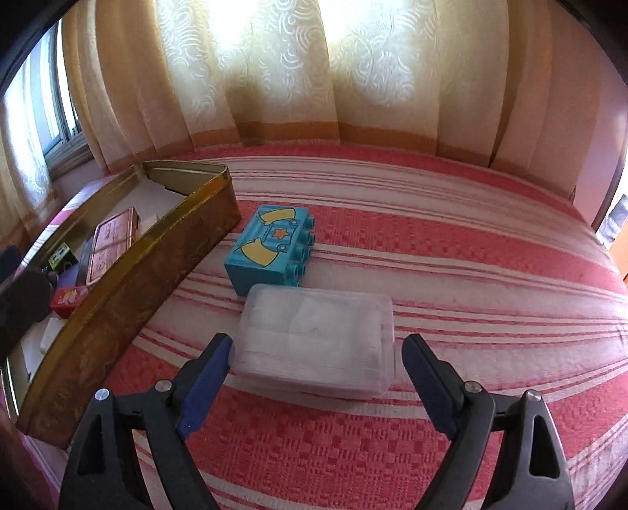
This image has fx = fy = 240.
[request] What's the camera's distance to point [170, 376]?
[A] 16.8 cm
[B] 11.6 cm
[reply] [B]
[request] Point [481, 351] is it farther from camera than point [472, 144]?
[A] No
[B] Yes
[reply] [A]
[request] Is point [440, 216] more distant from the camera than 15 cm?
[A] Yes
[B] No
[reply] [A]
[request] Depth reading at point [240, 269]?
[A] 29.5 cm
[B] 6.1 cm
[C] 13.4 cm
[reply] [C]
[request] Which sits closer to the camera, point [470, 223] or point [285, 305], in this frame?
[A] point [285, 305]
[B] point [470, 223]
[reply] [A]
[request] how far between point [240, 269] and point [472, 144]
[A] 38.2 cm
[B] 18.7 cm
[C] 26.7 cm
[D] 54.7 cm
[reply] [A]
